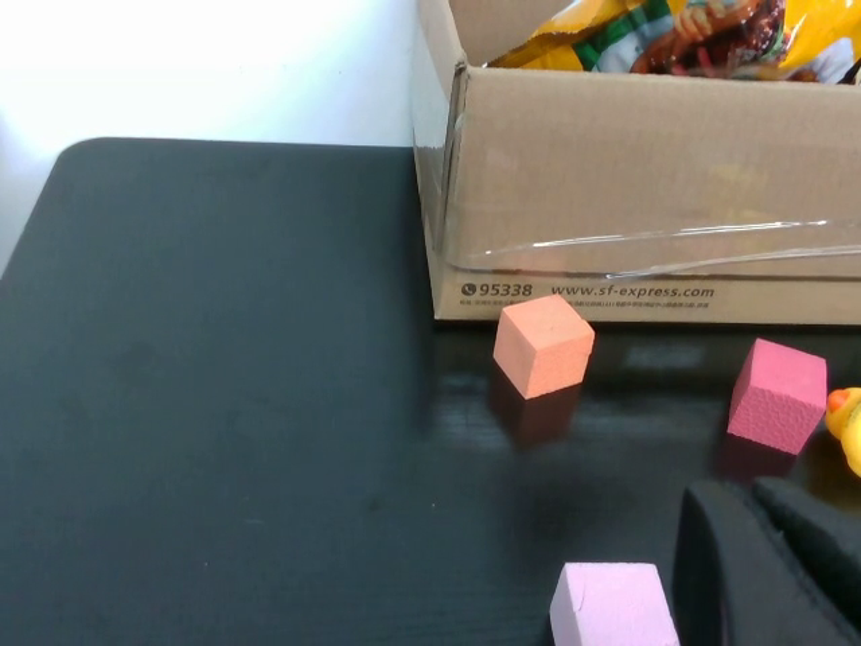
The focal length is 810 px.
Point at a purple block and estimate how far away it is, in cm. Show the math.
Location: (612, 607)
Opposite edges: (550, 604), (666, 604)
Apparent span = 666 - 550 = 116 px
Physical span ≈ 4.4 cm
Distance from the camera = focal length × physical span / apparent span = 810 × 4.4 / 116 = 30.7 cm
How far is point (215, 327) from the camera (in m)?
0.45
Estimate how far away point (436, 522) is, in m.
0.36
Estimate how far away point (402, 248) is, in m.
0.53
